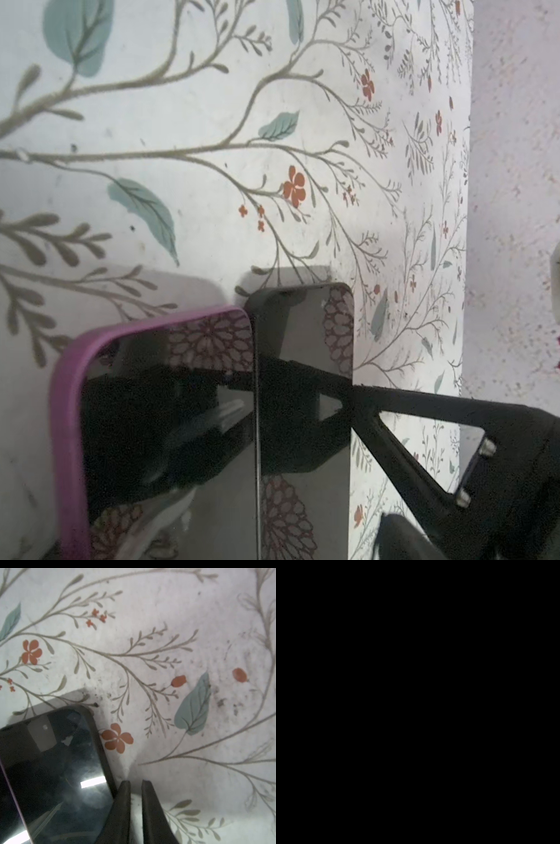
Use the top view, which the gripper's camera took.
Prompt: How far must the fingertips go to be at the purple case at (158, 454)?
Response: Estimated at 2.9 centimeters.

